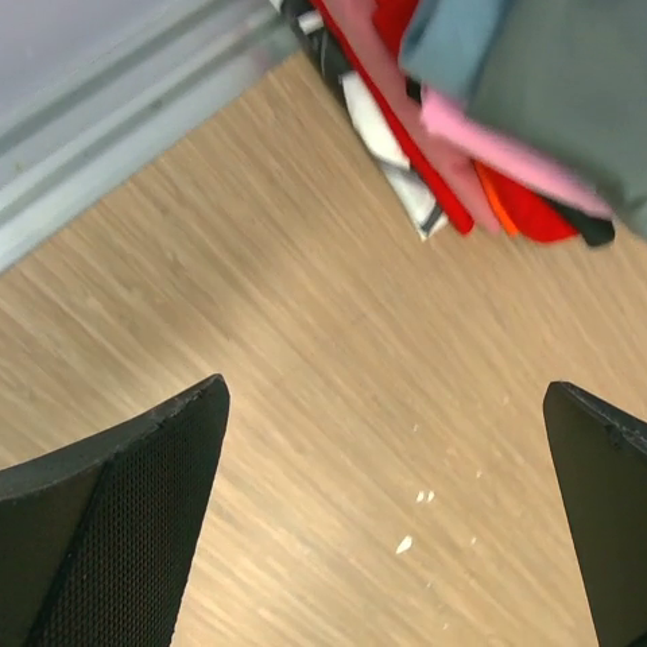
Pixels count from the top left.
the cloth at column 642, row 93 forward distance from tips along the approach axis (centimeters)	19.9
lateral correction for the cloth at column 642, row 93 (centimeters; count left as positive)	-13.6
